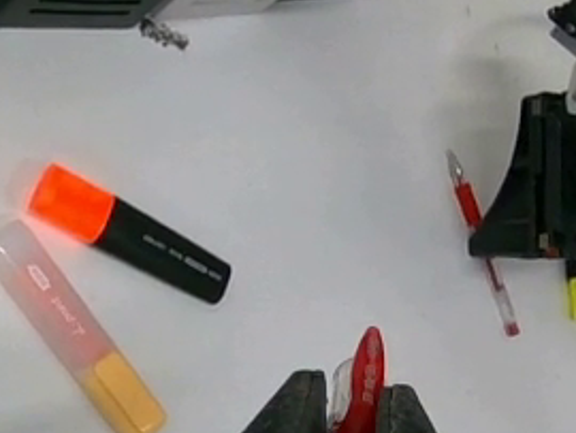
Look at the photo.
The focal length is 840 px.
far object the spot at pixel (357, 380) vs the spot at pixel (103, 408): spot at pixel (103, 408)
farther one between the spot at pixel (410, 242) and the spot at pixel (165, 163): spot at pixel (410, 242)
closest between the spot at pixel (199, 28) and the spot at pixel (152, 248): spot at pixel (152, 248)
the spot at pixel (35, 156) camera distance (centimeters): 42
3D distance between the spot at pixel (152, 248) and the spot at pixel (35, 156) (centimeters): 7
